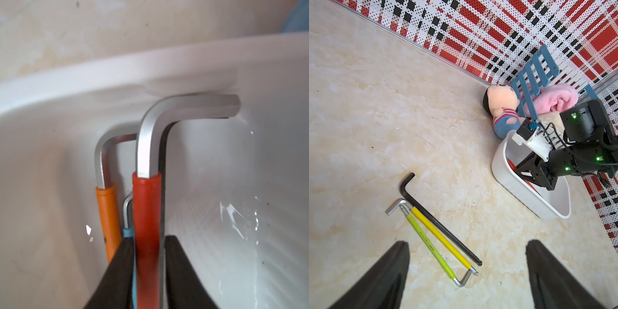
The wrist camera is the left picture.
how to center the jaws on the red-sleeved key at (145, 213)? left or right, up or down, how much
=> 0.5 cm to the left / 3.0 cm up
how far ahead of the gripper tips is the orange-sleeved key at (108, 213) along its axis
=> 1.0 cm
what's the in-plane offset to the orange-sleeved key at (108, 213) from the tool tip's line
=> 2.6 cm to the left / 1.7 cm up
